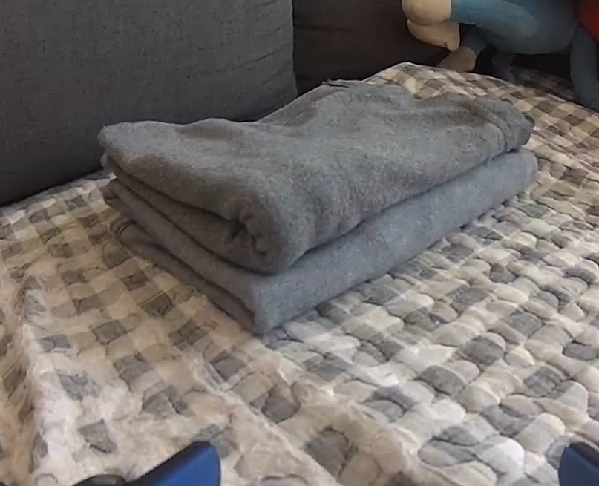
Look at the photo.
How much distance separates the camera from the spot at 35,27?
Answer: 371 mm
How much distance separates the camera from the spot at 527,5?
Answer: 560 mm
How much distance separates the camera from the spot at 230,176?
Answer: 258 mm
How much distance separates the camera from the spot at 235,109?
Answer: 490 mm
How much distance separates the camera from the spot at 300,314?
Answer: 265 mm
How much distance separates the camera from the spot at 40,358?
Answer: 239 mm
